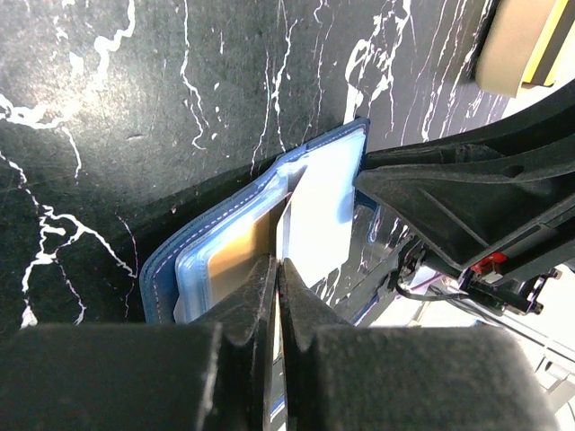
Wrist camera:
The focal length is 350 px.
How far is the surface at (x=293, y=140) from me, looking through this camera?
=> ~15.9 cm.
Let me check the distance from the surface at (x=293, y=140) to the surface at (x=467, y=97).
=> ~29.3 cm.
Compute the depth of the surface at (x=467, y=97) in camera coordinates.
=> ~36.4 cm.
